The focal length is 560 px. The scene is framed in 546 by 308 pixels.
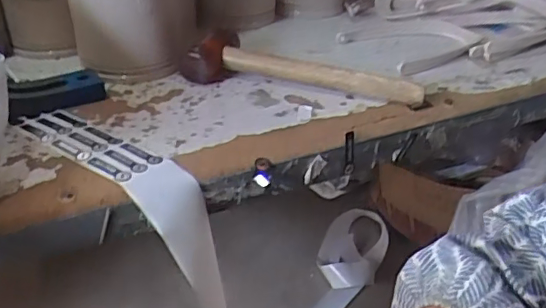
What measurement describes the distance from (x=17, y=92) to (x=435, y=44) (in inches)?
23.43

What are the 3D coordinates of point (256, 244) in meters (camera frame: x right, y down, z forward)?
(-0.042, 0.231, 1.425)

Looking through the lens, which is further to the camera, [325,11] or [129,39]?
[325,11]

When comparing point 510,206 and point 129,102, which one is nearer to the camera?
point 510,206

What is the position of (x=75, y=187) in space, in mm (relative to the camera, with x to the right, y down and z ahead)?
(-177, 30, 502)

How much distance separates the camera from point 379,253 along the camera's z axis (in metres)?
1.490

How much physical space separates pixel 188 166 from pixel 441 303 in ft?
0.930

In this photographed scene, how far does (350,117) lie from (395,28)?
0.324 m

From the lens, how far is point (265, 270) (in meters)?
1.456

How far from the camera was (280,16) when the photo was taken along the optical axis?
914mm

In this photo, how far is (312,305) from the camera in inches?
52.32

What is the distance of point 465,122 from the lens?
67.9 cm

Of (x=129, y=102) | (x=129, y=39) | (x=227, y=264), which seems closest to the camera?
(x=129, y=102)

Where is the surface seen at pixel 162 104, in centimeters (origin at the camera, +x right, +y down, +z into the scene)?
(-13.0, -5.8, 65.7)

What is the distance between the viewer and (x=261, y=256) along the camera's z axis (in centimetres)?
144.1

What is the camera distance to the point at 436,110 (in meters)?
0.668

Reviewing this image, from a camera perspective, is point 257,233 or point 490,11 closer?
point 490,11

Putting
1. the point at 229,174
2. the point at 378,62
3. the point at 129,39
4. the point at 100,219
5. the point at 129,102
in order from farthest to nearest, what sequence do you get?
the point at 378,62 > the point at 129,39 > the point at 129,102 > the point at 229,174 > the point at 100,219

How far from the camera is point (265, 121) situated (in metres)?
0.616

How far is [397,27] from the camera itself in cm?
89.5

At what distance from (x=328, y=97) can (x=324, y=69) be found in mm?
33

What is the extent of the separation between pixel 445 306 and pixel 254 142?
11.30 inches

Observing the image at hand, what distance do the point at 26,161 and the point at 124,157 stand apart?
0.095m
